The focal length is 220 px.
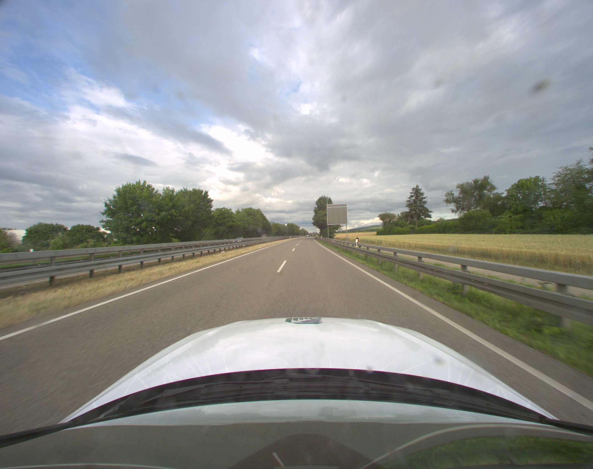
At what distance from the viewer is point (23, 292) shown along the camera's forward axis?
6576mm

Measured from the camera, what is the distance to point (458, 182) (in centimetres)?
6441

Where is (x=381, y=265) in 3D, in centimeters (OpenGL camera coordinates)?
(369, -146, -1012)

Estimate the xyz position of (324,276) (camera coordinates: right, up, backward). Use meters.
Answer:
(0.82, -1.52, -7.81)

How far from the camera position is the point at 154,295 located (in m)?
5.65

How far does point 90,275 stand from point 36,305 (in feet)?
15.0

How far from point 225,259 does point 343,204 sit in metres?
29.0

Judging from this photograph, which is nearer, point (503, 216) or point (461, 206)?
point (503, 216)

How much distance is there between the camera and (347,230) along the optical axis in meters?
40.1

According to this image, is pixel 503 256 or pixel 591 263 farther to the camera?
pixel 503 256

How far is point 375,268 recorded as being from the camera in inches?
382

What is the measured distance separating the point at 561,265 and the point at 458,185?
208 feet

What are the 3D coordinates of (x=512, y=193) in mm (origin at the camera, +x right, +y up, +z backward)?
(40788, 7533, -42658)

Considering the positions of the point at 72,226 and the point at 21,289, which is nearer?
the point at 21,289

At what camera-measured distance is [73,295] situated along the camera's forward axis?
18.7ft

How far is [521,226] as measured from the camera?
1667 inches

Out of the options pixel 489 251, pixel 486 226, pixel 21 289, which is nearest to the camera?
pixel 21 289

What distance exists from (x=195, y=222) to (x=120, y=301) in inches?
1531

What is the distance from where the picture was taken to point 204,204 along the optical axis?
42143mm

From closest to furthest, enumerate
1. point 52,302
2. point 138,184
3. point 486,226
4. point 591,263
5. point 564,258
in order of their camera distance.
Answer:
point 52,302 → point 591,263 → point 564,258 → point 138,184 → point 486,226

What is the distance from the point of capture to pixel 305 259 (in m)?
13.7

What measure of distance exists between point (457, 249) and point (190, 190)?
139 ft

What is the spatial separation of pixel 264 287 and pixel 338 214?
34378 millimetres
